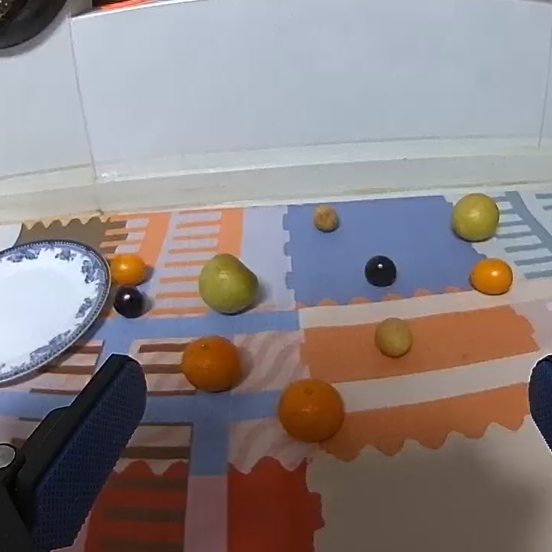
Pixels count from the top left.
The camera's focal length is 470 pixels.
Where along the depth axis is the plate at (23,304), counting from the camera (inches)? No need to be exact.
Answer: Approximately 15 in
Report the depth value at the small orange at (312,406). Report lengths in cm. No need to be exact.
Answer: Approximately 26 cm
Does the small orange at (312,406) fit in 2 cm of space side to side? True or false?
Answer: False
